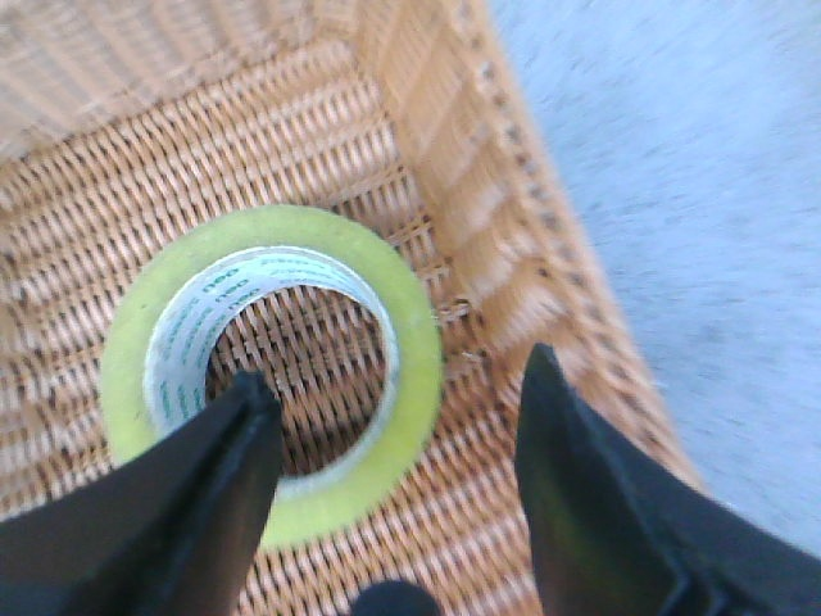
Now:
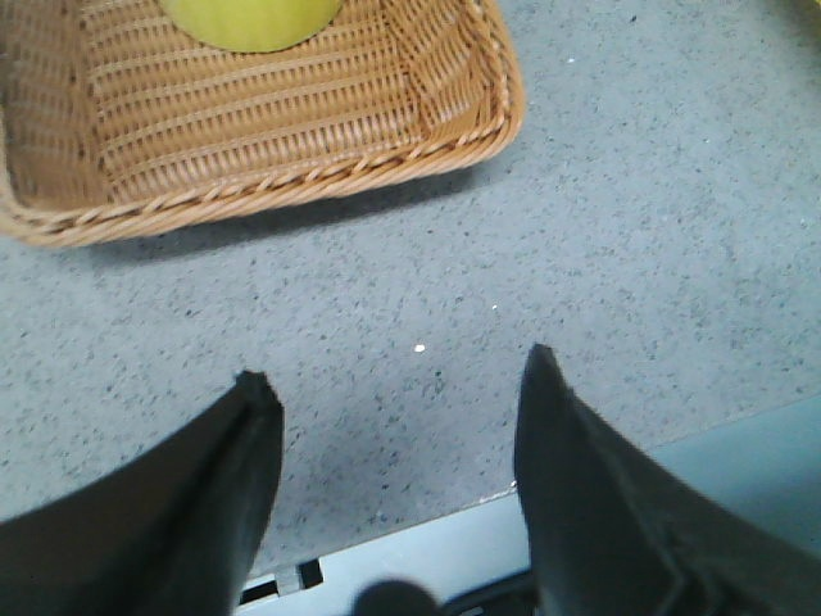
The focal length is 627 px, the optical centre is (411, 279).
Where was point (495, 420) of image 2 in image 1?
out of view
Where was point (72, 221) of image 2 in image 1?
out of view
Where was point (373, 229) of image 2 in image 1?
out of view
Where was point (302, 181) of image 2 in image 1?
out of view
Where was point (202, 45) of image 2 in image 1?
hidden
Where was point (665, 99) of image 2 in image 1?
out of view
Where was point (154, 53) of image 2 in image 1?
hidden
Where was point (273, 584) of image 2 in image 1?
out of view
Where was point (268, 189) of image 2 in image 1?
out of view
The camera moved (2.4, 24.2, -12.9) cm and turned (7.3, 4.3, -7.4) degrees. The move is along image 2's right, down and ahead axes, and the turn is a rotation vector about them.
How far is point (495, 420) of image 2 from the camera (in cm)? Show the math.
Match in image 1: out of view, so can't triangulate
Depth ≈ 30.8 cm
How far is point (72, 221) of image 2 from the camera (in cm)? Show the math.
Match in image 1: out of view, so can't triangulate
Depth ≈ 25.8 cm
